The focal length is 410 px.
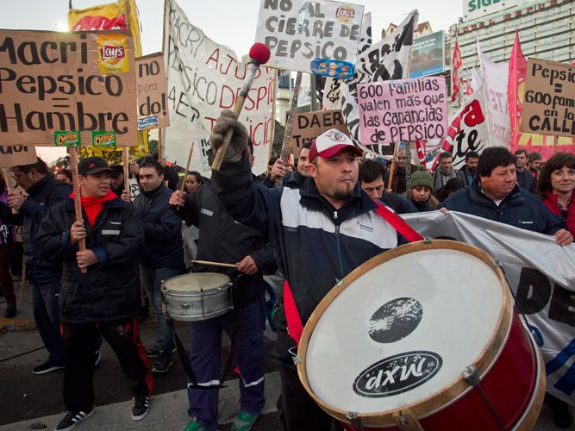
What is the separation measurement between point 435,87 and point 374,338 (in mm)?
5313

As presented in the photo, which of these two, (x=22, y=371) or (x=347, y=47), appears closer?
(x=22, y=371)

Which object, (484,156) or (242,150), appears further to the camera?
(484,156)

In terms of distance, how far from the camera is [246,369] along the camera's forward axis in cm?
320

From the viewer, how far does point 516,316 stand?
1.44 meters

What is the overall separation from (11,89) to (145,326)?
3135 mm

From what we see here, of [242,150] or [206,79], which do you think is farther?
[206,79]

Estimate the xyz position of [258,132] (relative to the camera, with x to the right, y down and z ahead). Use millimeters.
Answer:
(-394, -1121, 5497)

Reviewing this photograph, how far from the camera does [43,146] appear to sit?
11.0 feet

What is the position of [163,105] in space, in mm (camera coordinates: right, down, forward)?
(-1625, -1440, 5349)

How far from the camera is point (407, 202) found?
3.64m

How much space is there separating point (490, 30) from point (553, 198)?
68.5m

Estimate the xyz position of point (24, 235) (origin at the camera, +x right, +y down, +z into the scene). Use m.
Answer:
(-2.82, 0.22, 4.39)

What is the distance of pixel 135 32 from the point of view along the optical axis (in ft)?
23.1

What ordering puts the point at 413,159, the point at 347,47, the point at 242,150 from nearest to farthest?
1. the point at 242,150
2. the point at 347,47
3. the point at 413,159

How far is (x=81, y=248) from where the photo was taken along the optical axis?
3.03 meters

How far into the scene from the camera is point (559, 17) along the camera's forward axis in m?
50.7

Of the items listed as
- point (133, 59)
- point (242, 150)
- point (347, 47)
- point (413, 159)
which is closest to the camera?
point (242, 150)

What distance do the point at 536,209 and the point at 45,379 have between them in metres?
4.59

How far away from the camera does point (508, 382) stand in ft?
4.35

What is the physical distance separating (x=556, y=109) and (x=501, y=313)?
5.72 metres

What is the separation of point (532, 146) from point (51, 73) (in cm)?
1131

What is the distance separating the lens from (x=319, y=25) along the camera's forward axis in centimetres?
514
